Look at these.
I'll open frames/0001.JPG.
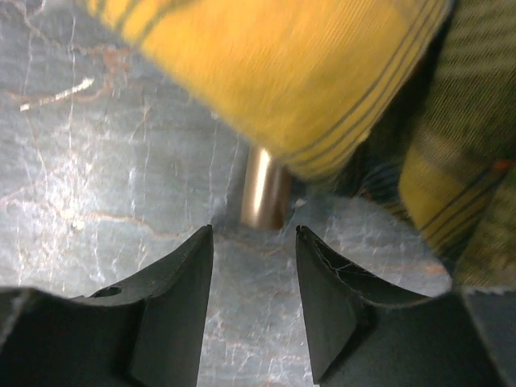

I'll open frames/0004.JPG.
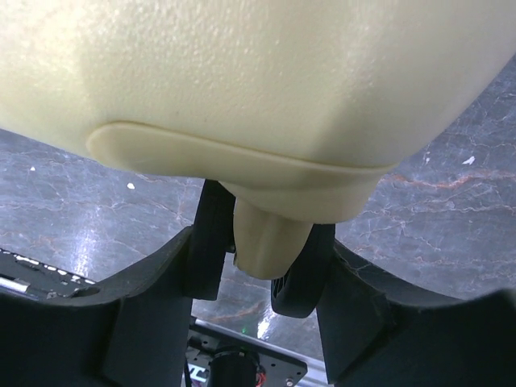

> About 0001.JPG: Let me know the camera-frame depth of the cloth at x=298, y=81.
Roughly 2.2 in.
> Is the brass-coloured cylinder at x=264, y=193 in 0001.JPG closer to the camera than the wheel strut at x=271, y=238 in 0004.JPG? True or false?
False.
